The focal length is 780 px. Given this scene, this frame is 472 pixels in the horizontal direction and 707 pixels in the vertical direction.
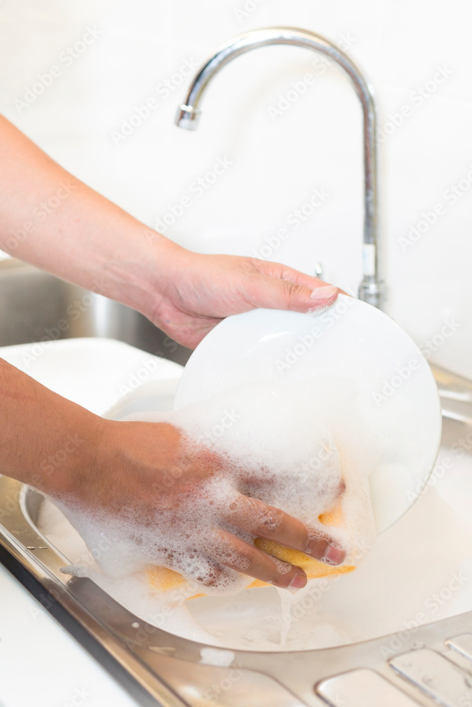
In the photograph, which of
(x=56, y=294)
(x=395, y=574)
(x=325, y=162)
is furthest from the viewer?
(x=56, y=294)

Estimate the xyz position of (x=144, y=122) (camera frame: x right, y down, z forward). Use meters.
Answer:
(-0.16, -0.41, 1.39)

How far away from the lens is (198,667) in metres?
0.52

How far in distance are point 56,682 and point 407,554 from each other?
0.37m

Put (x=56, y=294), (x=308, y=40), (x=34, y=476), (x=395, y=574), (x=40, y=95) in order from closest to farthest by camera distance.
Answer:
(x=34, y=476)
(x=395, y=574)
(x=308, y=40)
(x=56, y=294)
(x=40, y=95)

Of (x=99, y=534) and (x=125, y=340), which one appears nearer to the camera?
(x=99, y=534)

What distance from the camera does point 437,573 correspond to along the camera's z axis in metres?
0.71

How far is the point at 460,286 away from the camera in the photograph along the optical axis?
0.92 metres

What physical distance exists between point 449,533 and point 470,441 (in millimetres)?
169

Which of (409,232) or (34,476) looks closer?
(34,476)

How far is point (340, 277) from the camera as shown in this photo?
1099 millimetres

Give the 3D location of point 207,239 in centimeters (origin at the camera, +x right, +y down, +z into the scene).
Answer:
(-5, -19, 131)

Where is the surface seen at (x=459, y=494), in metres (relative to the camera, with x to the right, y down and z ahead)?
(0.24, 0.15, 0.83)

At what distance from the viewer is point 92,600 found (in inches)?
22.7

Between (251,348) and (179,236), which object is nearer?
(251,348)

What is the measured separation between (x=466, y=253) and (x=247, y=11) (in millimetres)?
508

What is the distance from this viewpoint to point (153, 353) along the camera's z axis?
1289 millimetres

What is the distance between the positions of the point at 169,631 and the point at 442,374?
517 millimetres

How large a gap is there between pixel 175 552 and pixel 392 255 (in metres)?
0.55

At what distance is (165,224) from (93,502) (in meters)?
0.89

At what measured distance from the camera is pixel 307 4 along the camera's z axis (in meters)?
1.03

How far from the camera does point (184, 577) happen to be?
0.59 m

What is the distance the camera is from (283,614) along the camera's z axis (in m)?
0.65
